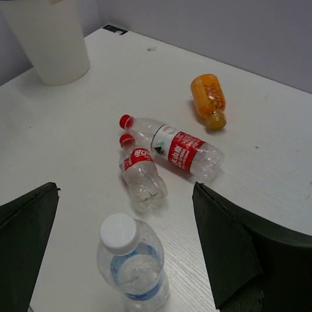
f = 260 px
Prompt: Farther one, the point at 130,250 or the point at 204,139?
Response: the point at 204,139

Prompt: Is the point at 67,250 in excess of 200 millimetres from the lens?
Response: yes

Prompt: Give the 3D distance separating the point at 20,244 and the bottle at 132,263. Roughly is fine. Don't use digits.
Response: one hundred fifty-one millimetres

Prompt: I want the one farther from the camera, the bottle at 132,263 or the point at 224,158.
Response: the point at 224,158

Prompt: Is the point at 170,143 set back farther from the camera than the point at 20,244?
Response: yes

Prompt: Not the pixel distance, the real one: how far is the point at 67,250 from the point at 262,189? Roughly is fine. Don't use digits.
Response: three hundred fifty-eight millimetres

Prompt: From the camera, how far is the point at 262,189? Roughly is fine. Don't use digits.
Response: four hundred sixty-seven millimetres

